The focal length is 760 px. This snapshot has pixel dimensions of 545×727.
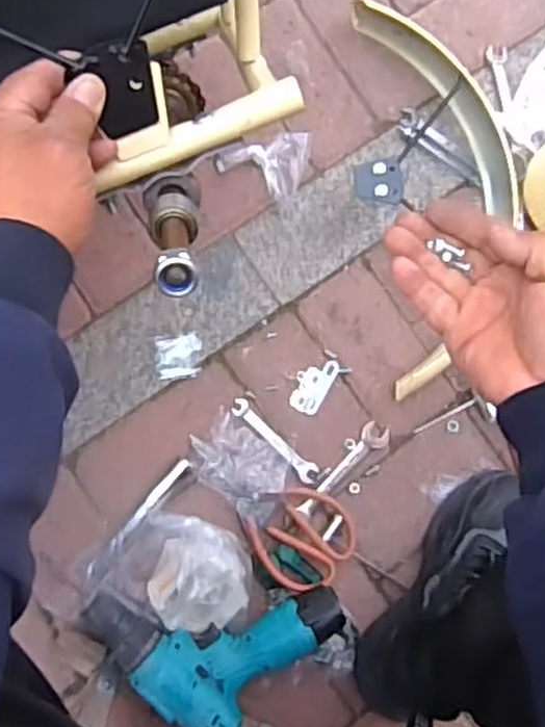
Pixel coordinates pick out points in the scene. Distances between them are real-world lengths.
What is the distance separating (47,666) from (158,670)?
120 millimetres

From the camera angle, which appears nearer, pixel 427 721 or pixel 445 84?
pixel 427 721

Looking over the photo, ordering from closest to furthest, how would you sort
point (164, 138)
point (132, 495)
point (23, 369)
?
point (23, 369), point (164, 138), point (132, 495)

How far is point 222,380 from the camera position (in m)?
0.818

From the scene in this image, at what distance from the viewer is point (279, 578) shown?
80.6cm

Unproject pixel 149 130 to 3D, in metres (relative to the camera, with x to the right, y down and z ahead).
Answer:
(-0.073, -0.137, 0.434)

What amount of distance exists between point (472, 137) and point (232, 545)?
0.523 meters

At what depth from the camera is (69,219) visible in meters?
0.382

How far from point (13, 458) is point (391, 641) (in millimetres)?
579

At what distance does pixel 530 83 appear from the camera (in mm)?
931

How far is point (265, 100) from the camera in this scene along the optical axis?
1.454 feet

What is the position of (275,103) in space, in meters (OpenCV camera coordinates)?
(0.000, -0.153, 0.443)

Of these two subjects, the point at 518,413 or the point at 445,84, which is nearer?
the point at 518,413

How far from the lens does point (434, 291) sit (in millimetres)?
478

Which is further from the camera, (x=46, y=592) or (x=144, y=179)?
(x=46, y=592)

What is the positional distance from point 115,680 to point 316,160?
584mm

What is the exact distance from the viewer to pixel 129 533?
0.763 meters

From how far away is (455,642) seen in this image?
74.4cm

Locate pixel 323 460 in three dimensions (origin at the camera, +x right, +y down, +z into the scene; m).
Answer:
(0.052, 0.104, 0.841)

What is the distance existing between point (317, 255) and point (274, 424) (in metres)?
0.196

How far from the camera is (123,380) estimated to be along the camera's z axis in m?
0.792

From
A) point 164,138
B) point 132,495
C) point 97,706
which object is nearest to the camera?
point 164,138

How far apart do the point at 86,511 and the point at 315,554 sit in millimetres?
243
